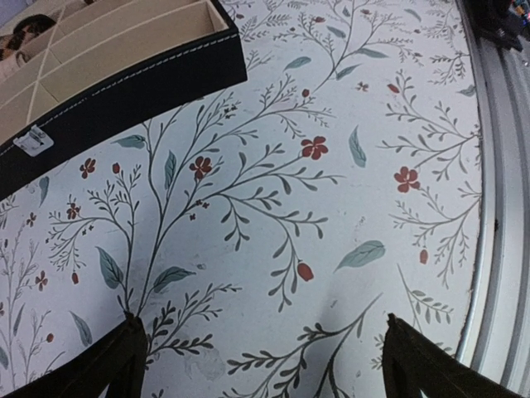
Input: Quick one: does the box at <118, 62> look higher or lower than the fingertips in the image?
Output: higher
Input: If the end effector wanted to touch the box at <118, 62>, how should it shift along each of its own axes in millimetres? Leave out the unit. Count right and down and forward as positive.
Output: -124, -102, +169
